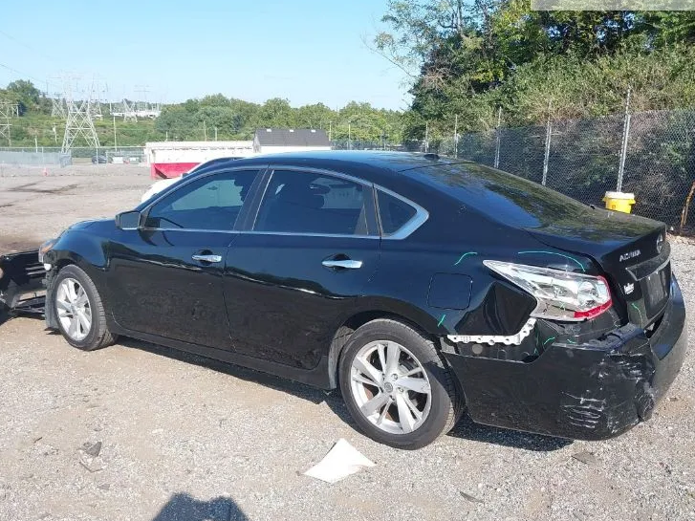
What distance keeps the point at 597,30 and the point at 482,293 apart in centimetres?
2248

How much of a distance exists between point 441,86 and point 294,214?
28173 mm

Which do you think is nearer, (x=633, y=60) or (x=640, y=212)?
(x=640, y=212)

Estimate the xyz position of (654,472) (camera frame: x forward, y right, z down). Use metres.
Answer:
(3.50, 1.62, 1.12)

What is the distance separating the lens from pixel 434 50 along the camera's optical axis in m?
32.7

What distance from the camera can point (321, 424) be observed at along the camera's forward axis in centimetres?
417

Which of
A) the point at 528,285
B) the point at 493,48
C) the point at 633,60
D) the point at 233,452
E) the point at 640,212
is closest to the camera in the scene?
the point at 528,285

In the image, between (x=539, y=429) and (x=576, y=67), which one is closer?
(x=539, y=429)

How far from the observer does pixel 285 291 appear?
4094mm

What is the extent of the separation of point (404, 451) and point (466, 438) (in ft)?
1.37

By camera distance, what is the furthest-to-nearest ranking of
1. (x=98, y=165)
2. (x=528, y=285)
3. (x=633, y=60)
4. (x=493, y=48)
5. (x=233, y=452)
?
(x=98, y=165), (x=493, y=48), (x=633, y=60), (x=233, y=452), (x=528, y=285)

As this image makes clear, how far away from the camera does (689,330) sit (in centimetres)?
592

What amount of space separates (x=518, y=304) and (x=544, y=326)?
16 cm

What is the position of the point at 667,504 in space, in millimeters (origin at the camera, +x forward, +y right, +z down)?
(3213, 1556, 1185)

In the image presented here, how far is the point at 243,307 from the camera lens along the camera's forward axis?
432 centimetres

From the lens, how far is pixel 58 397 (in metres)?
4.65

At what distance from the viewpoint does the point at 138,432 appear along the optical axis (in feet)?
13.4

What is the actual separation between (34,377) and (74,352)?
570mm

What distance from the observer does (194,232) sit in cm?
471

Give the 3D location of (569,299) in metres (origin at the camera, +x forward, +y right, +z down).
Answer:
(3.19, 1.07, 0.19)

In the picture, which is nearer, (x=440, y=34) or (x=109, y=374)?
(x=109, y=374)

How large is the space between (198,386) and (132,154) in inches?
3000

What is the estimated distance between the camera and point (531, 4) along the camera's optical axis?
76.8 ft
